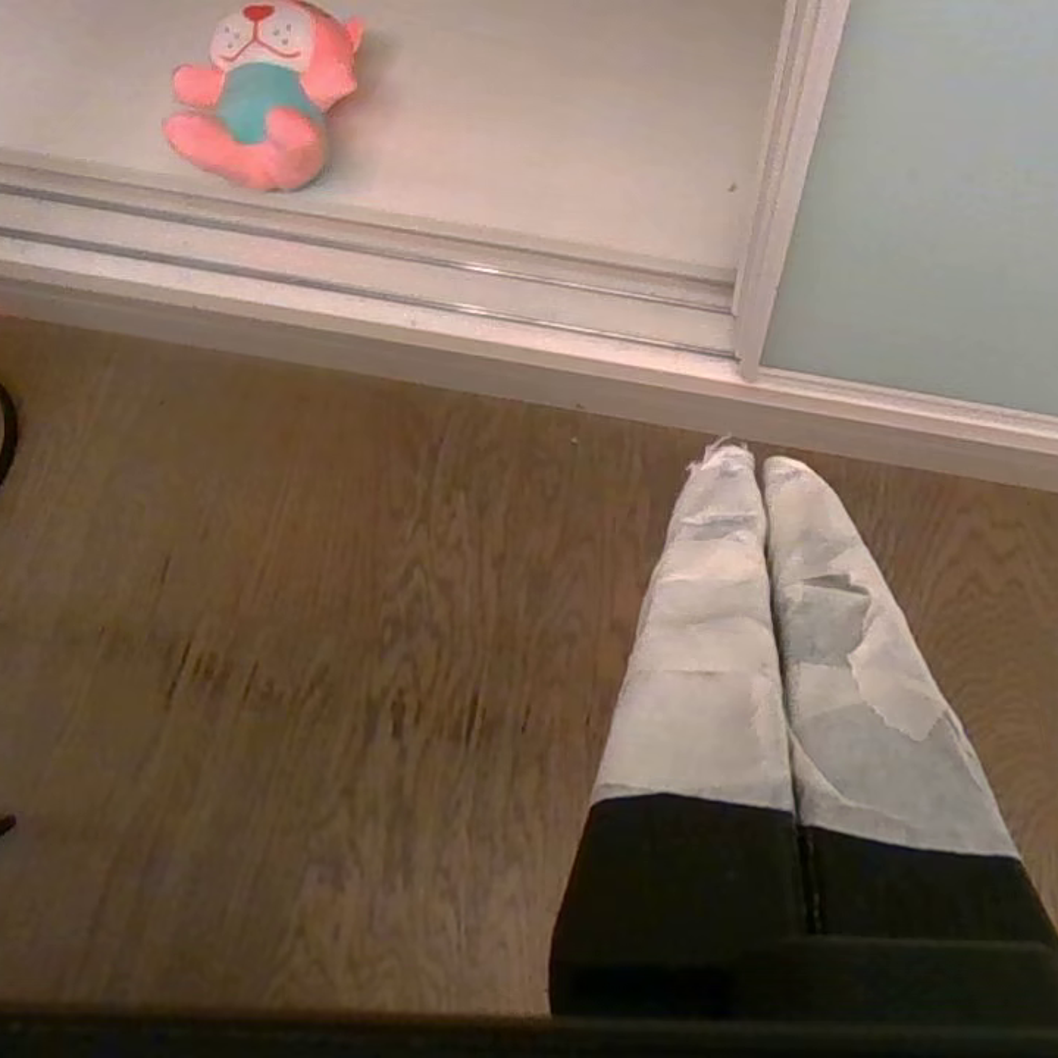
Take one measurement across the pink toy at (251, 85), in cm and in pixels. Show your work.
Actual size ≈ 12.1 cm
Edge pixels: (187, 64), (326, 111)
Apparent size = sqrt((326 - 187)^2 + (111 - 64)^2) = 147 px
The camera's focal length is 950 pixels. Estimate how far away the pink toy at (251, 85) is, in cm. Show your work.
Distance from the camera = focal length * actual size / apparent size = 950 * 12.1 / 147 = 78.2 cm
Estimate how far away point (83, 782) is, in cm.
67.9
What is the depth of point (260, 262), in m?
0.77
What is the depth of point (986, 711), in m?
0.75
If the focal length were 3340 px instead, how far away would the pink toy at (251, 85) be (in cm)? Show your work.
Distance from the camera = focal length * actual size / apparent size = 3340 * 12.1 / 147 = 274.9 cm
